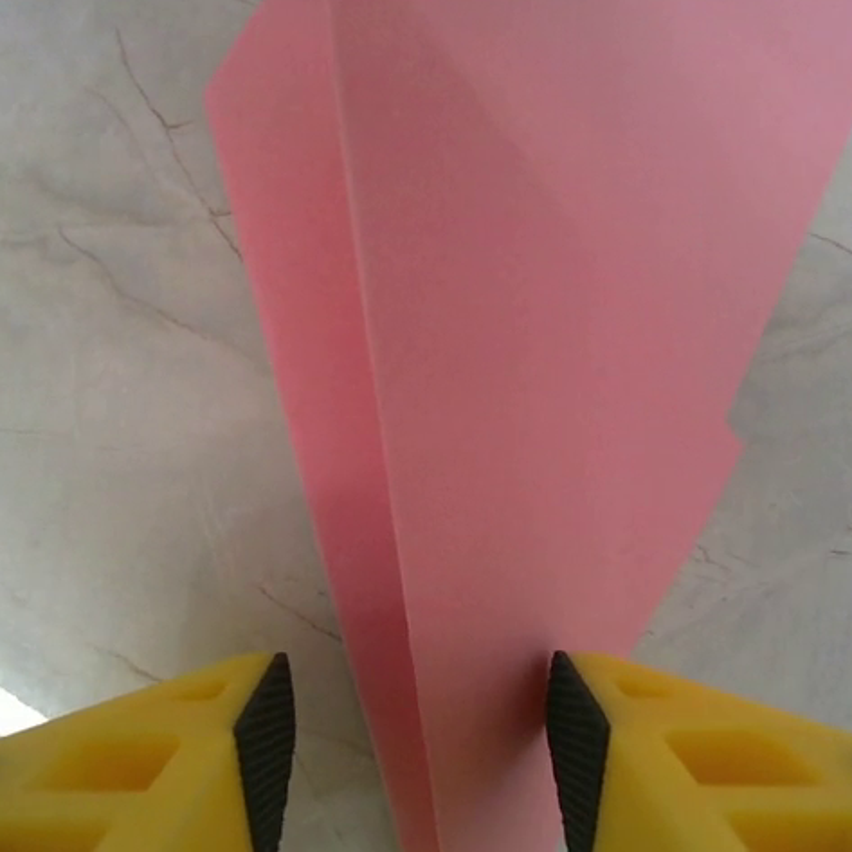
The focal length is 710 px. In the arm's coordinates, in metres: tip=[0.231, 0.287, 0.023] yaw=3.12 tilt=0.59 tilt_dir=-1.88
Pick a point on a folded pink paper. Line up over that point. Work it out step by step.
Folded pink paper: pixel (562, 258)
Spot straight below the gripper: (407, 670)
Error right in the picture: about 0.026 m
Error up in the picture: about 0.063 m
Picture right, in the arm's axes = (cos(yaw), sin(yaw)) = (cos(3.12), sin(3.12)) = (-1.000, 0.022)
Picture up, in the arm's axes = (-sin(yaw), cos(yaw)) = (-0.022, -1.000)
Move = error right * picture right + error up * picture up = 0.026 * (-1.000, 0.022) + 0.063 * (-0.022, -1.000) = (-0.027, -0.062) m
Goal = tip + move = (0.231, 0.287) + (-0.027, -0.062) = (0.204, 0.225) m
Distance to move = sqrt((-0.027)^2 + (-0.062)^2) = 0.068 m
Already lined up (within 0.02 m)? 0.068 >= 0.02, so no
